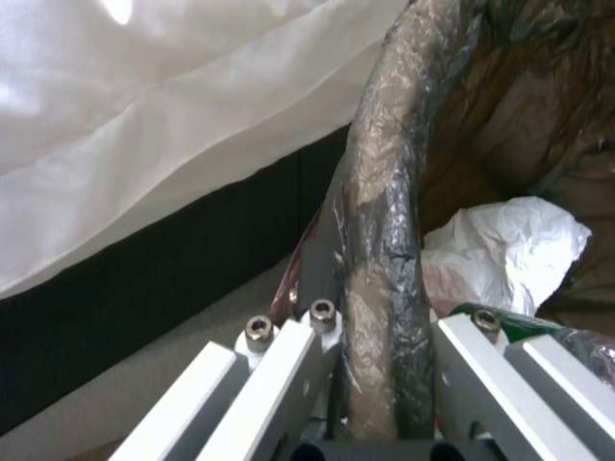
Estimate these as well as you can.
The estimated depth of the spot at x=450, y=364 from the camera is 9.0 centimetres.
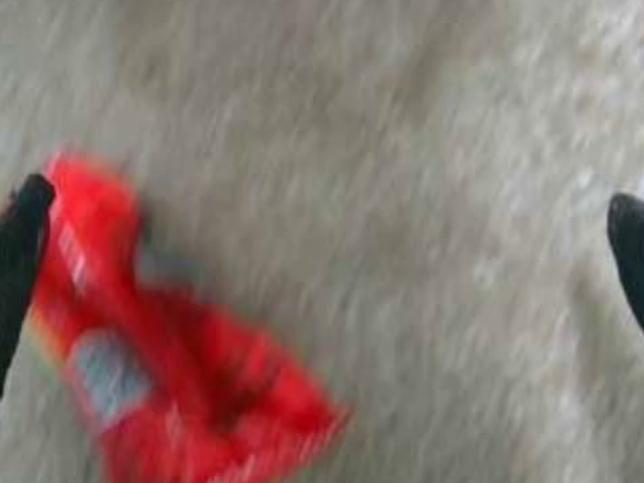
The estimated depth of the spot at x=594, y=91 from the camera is 15.3 centimetres.
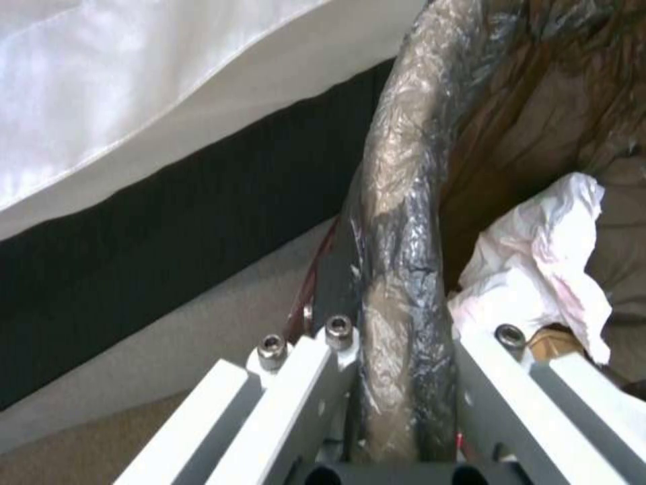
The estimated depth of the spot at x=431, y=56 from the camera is 12.0 centimetres.
